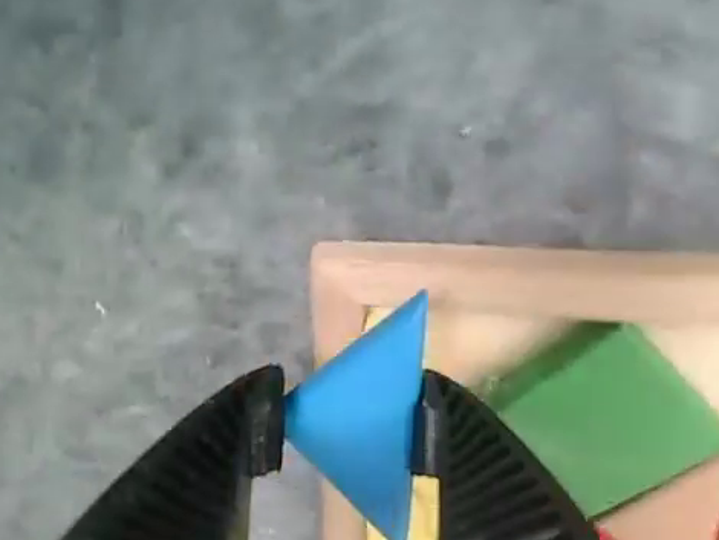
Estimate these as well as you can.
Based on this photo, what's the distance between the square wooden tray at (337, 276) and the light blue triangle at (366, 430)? Looks like 32 millimetres.
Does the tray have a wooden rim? Yes, the tray has a wooden rim.
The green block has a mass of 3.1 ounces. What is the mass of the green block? 3.1 ounces
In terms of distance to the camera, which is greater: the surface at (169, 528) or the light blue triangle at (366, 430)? The light blue triangle at (366, 430) is the more distant one.
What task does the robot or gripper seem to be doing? Moving shaped blocks in or out of a wooden tray
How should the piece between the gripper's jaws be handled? Grip it firmly by its sides so it doesn't twist
